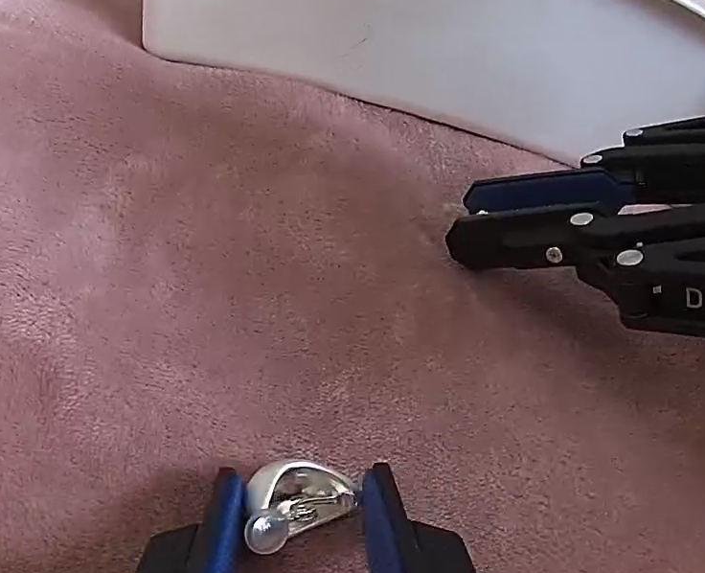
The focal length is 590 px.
From where the picture was taken, the spot at pixel (638, 445) is about 153 mm away.
From where the picture was taken, the spot at pixel (303, 143) is about 215 mm away.
From where the picture was taken, the spot at pixel (488, 125) is about 254 mm away.
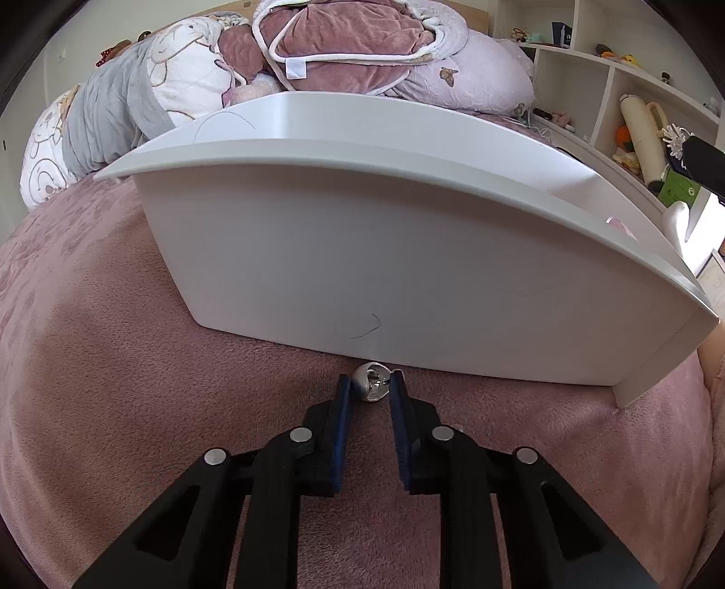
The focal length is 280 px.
From where the picture was taken, the spot at pixel (417, 271) is about 82 mm away.
From where the picture was taken, the spot at pixel (226, 224) is about 77 mm away.
From where the picture was taken, the spot at pixel (529, 332) is about 98 mm away.
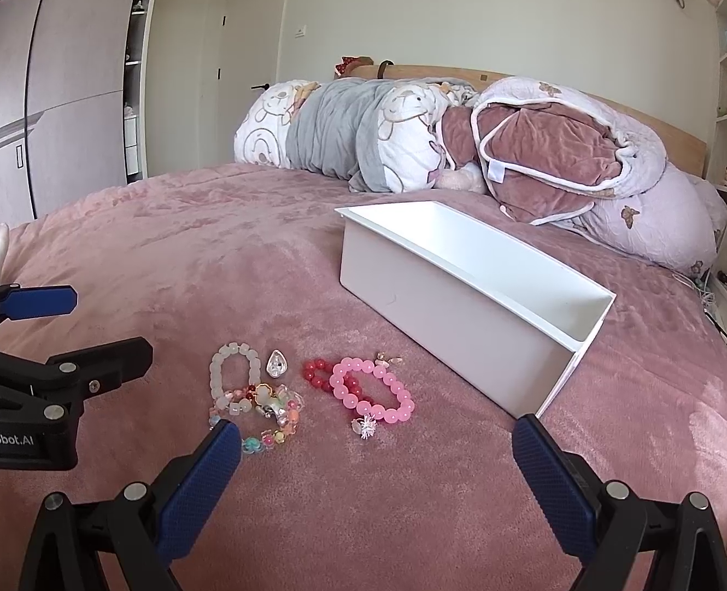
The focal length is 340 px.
From where the picture was taken, the spot at pixel (644, 393) is about 285 mm away.
From where the picture was taken, the spot at pixel (259, 385) is about 266 mm away.
From where the picture was taken, the spot at pixel (186, 75) is about 2102 mm away.
